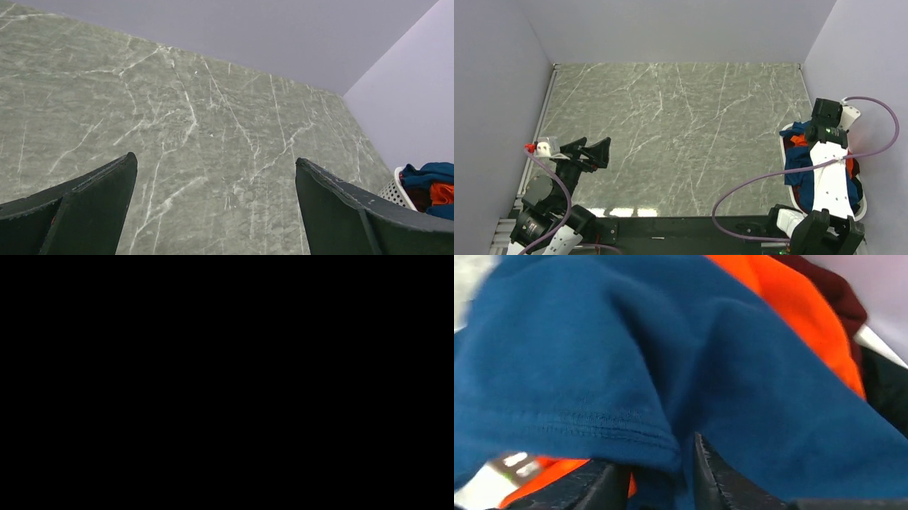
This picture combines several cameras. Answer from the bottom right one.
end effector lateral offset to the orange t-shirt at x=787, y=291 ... 7 cm right
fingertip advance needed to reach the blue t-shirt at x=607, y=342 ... 1 cm
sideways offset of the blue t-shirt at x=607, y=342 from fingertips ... 2 cm left
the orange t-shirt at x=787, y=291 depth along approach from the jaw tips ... 10 cm
